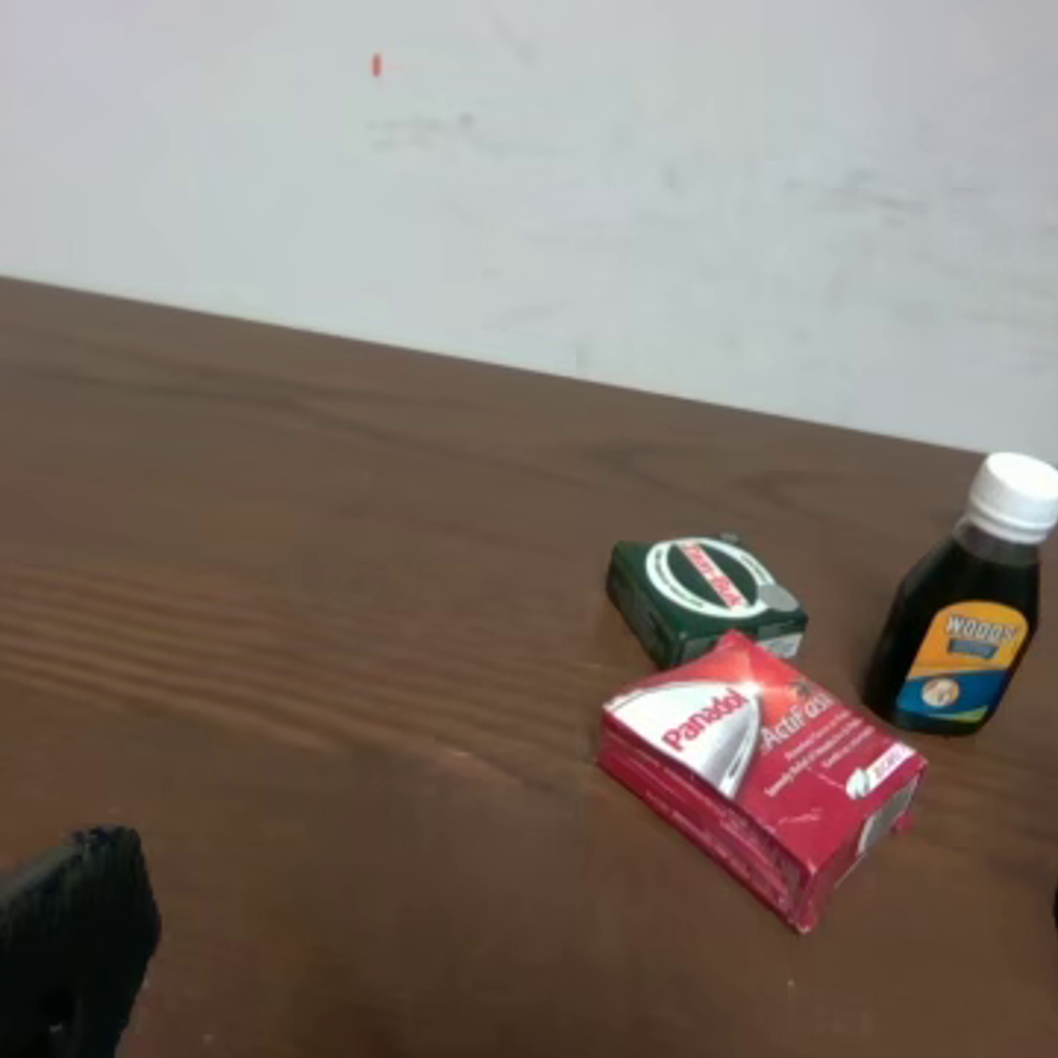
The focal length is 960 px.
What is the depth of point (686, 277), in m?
0.572
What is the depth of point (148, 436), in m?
0.483
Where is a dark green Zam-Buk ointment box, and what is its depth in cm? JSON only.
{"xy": [697, 592], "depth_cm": 38.8}
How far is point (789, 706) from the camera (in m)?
0.323
